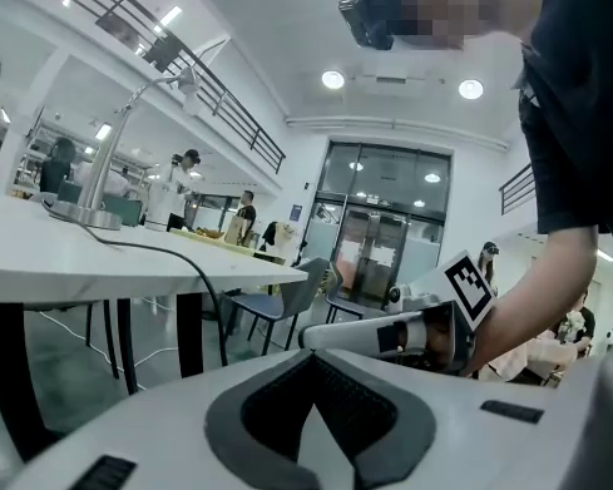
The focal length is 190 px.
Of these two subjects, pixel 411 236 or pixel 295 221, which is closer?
pixel 411 236

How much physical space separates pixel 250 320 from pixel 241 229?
94.0 cm

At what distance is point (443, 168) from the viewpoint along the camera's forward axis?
4285 millimetres

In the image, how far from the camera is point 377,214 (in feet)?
15.340

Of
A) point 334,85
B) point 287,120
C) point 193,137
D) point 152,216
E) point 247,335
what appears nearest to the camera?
point 152,216

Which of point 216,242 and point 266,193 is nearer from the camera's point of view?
point 216,242

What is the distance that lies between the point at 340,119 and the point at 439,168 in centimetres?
296.3

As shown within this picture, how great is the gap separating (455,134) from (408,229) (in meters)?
2.814

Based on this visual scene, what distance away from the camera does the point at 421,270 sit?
13.552 ft

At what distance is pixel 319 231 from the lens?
16.908 ft

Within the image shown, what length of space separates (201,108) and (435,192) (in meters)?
5.399

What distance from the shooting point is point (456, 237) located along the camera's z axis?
3.754m

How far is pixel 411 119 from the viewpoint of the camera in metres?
4.172

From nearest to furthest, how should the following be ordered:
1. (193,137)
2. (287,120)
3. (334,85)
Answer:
(193,137) → (334,85) → (287,120)

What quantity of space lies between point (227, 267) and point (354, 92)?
5.716m

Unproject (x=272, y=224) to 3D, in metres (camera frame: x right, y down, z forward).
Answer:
(-0.904, -0.542, 5.031)

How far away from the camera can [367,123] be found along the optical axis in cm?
450.3

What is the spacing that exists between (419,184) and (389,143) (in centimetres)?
143.3

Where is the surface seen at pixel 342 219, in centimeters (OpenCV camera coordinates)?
(96.1, -67.3, 496.7)

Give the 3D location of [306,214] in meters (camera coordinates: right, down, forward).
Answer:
(-0.001, -0.813, 5.075)

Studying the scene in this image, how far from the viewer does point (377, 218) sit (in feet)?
15.299

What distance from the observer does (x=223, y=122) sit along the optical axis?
3.403m

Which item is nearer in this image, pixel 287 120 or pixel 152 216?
pixel 152 216
